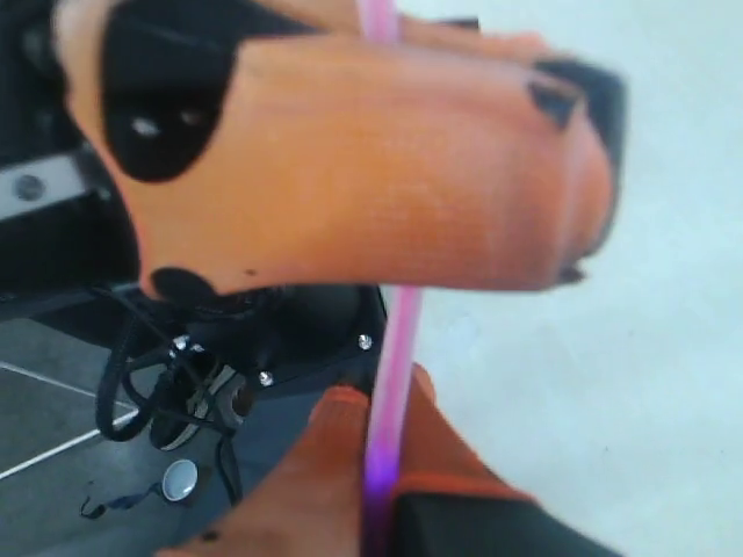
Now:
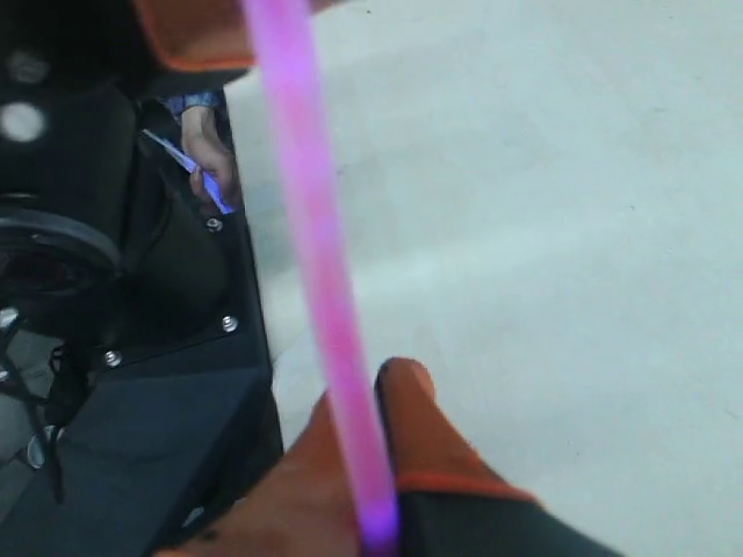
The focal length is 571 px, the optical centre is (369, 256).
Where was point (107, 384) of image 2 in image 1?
[261, 402]
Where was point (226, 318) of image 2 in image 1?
[362, 336]
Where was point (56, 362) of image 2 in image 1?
[216, 383]
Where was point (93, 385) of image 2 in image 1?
[250, 404]
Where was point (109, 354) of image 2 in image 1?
[263, 374]
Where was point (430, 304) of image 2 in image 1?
[551, 313]
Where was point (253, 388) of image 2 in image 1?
hidden
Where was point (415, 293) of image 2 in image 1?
[535, 303]
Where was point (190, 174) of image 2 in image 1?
hidden
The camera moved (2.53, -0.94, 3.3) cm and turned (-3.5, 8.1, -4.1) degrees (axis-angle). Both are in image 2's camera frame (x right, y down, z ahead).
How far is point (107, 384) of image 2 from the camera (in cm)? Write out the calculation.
Match in image 1: (261, 402)
Lens distortion: small
With the camera's turn undone = (261, 402) rotated by (3.5, -8.1, 4.1) degrees = (167, 359)
Parallax in x = 167 − 107 = 60 px
Pixels from centre = 167 − 369 = -202 px
Depth = (focal length × move right − pixels from centre × move ahead) / parallax = (571 × 2.53 − (-202) × 3.3) / 60 = (1444.63 − (-666.6)) / 60 = 2111.23 / 60 = 35.2 cm
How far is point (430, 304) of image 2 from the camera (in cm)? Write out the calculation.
Match in image 1: (551, 313)
Lens distortion: small
With the camera's turn undone = (551, 313) rotated by (3.5, -8.1, 4.1) degrees = (462, 286)
Parallax in x = 462 − 430 = 32 px
Pixels from centre = 462 − 369 = 93 px
Depth = (focal length × move right − pixels from centre × move ahead) / parallax = (571 × 2.53 − 93 × 3.3) / 32 = (1444.63 − 306.9) / 32 = 1137.73 / 32 = 35.6 cm
